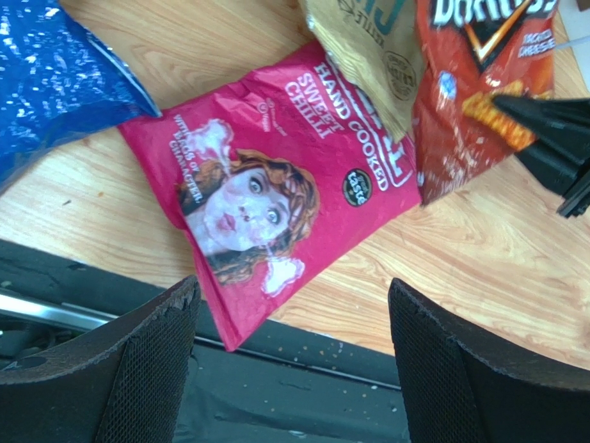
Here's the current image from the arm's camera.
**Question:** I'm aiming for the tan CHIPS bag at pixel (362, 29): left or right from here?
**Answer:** right

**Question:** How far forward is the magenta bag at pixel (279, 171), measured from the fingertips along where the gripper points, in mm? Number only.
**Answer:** 167

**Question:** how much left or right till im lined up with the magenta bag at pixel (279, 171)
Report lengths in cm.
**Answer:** left 1.3

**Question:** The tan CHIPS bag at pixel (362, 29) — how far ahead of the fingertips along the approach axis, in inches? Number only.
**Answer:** 10.6

